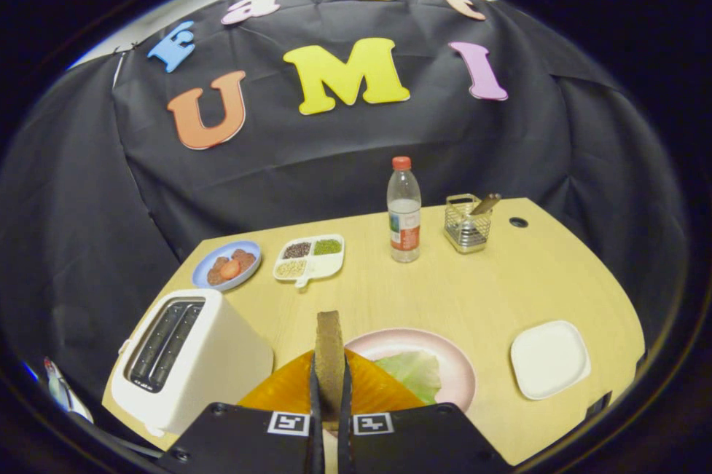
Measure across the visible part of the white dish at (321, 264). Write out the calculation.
True size ≈ 16.3 cm
Opposite edges: (272, 267), (343, 256)
Apparent size = √((343 − 272)² + (267 − 256)²) = 72 px
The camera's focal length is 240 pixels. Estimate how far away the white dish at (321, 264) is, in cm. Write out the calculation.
Distance = focal length × true size / apparent size = 240 × 16.3 / 72 = 54.3 cm
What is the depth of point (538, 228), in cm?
49.6
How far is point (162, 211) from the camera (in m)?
0.727
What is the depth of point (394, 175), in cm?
39.0
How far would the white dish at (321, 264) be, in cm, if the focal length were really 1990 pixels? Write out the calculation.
Distance = focal length × true size / apparent size = 1990 × 16.3 / 72 = 450.5 cm
